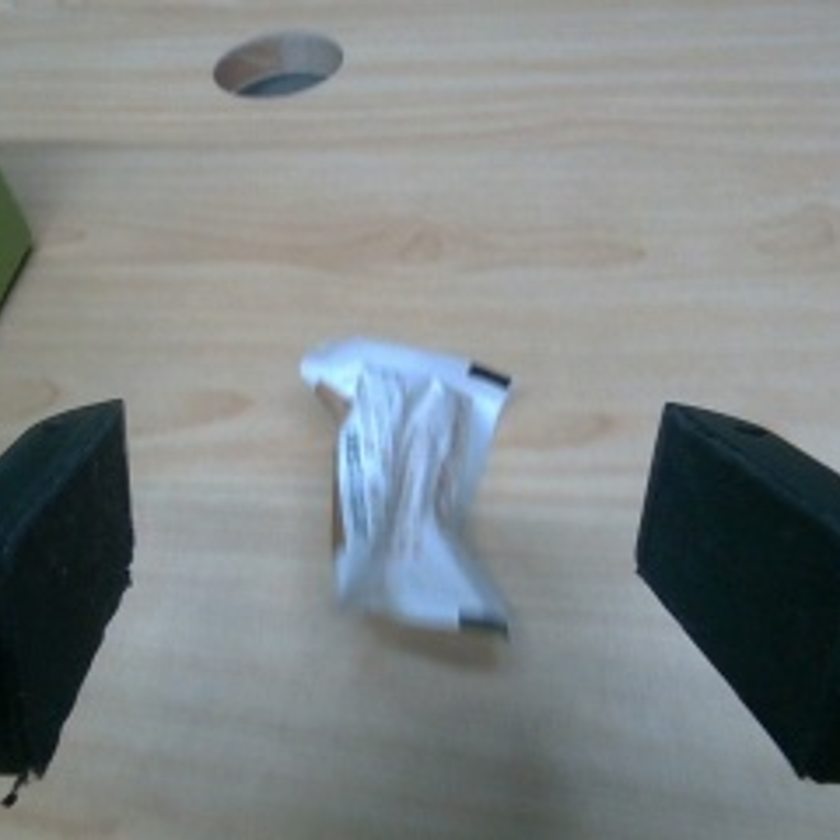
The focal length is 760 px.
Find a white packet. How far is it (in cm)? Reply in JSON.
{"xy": [418, 400], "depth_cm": 15.4}
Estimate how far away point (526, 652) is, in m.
0.141
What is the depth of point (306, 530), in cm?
16.2
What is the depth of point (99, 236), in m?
0.236
